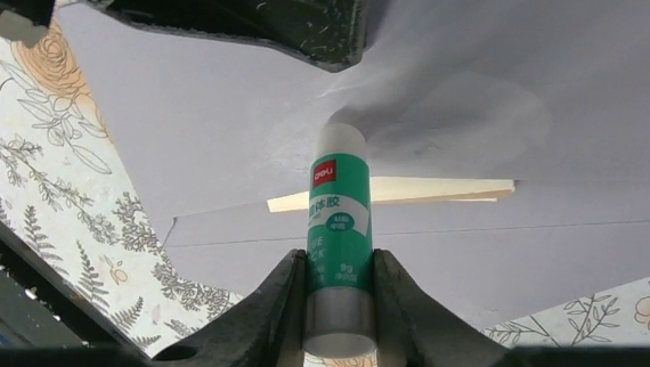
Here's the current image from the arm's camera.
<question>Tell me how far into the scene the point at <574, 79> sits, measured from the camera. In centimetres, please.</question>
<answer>around 14.9 centimetres</answer>
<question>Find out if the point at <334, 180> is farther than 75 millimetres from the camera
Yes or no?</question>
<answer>yes</answer>
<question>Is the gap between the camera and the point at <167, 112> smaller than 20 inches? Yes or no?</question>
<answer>yes</answer>
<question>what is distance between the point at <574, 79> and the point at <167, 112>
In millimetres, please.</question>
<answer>around 149 millimetres</answer>
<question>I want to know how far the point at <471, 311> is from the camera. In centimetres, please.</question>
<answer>around 20.5 centimetres</answer>
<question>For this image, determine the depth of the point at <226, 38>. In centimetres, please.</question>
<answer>around 13.1 centimetres</answer>
